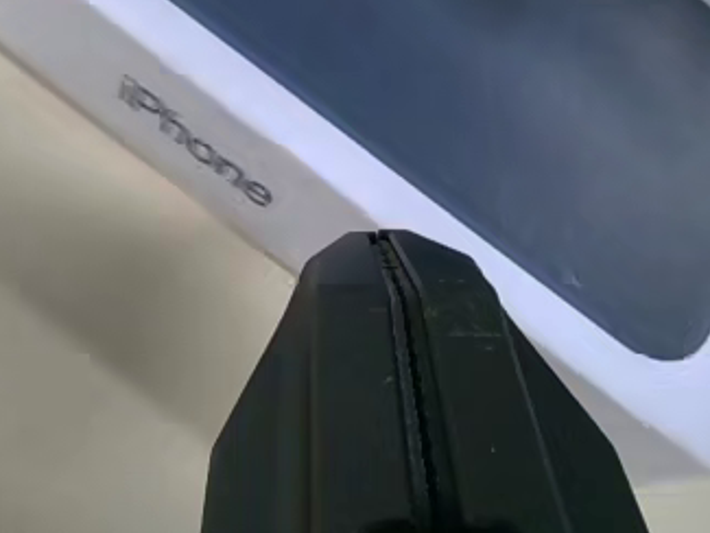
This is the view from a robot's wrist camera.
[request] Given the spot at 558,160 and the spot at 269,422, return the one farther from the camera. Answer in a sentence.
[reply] That's the spot at 558,160.
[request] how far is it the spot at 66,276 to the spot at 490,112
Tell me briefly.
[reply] Just about 66 mm.
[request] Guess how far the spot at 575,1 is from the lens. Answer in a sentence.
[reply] It's roughly 143 mm from the lens.
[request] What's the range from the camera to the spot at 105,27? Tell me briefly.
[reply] Looks like 111 mm.
